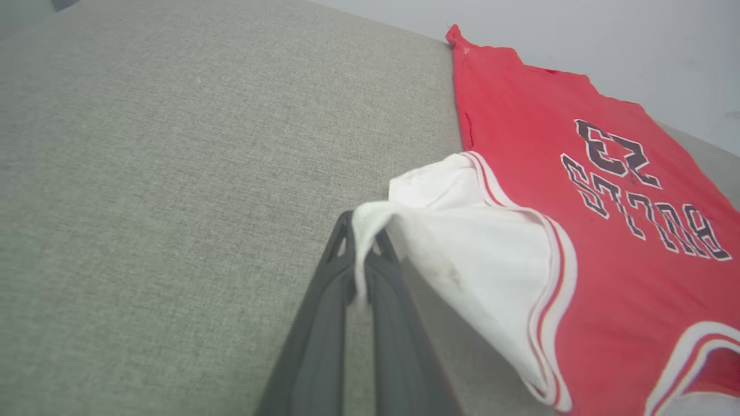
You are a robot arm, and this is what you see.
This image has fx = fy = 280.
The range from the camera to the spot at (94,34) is 234 mm.
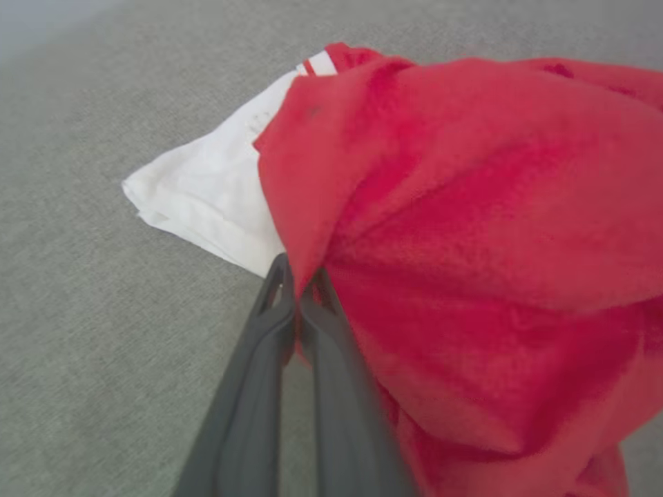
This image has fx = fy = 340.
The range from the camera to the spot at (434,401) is 109 mm.
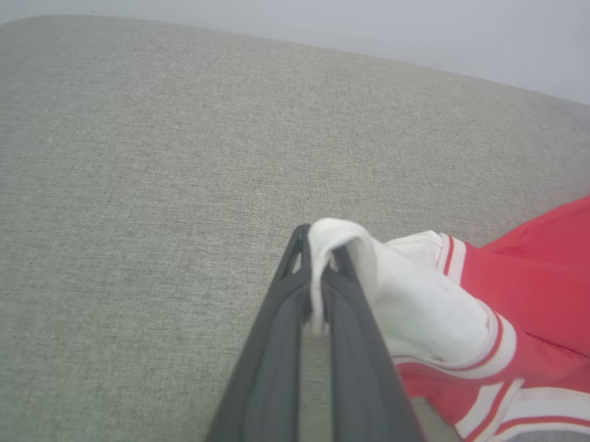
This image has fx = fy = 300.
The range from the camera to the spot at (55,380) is 149 mm.
